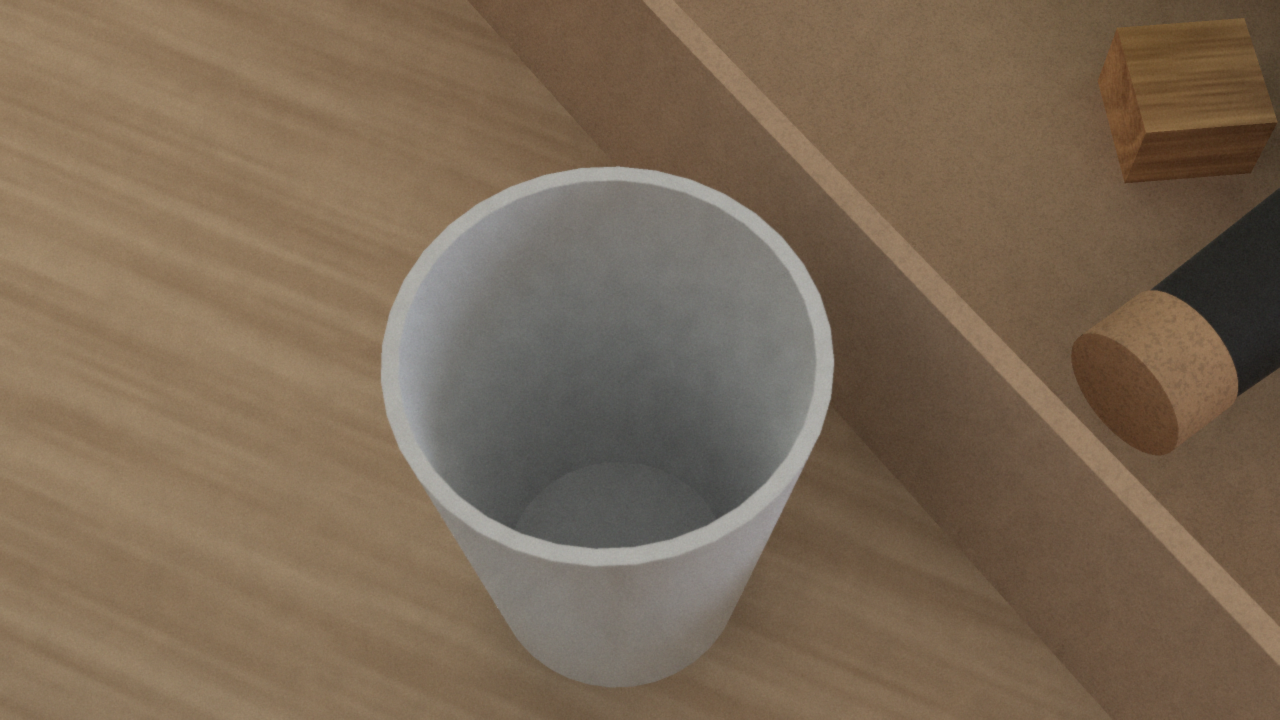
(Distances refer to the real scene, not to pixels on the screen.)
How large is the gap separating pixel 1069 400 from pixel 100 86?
0.256 metres

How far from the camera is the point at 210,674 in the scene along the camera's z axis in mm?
380

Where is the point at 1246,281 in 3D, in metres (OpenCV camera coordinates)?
(0.124, -0.016, 0.360)

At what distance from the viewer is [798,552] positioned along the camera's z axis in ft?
1.287

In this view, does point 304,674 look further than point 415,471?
Yes

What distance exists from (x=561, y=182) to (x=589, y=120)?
123 mm

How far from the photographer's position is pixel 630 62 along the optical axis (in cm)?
39.6

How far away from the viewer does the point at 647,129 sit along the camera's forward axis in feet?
1.345

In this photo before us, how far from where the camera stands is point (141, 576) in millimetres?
391

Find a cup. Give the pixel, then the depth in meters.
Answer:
(609,408), 0.381 meters

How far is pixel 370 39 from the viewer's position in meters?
0.461

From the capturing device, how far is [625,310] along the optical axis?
0.352 meters

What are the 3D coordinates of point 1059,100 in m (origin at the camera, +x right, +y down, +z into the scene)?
(0.107, -0.066, 0.447)

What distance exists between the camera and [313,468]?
40.3 cm

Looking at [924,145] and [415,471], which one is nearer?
[415,471]

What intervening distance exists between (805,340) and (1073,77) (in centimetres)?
17.6

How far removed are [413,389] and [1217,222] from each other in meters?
0.219

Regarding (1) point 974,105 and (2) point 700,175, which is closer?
(2) point 700,175
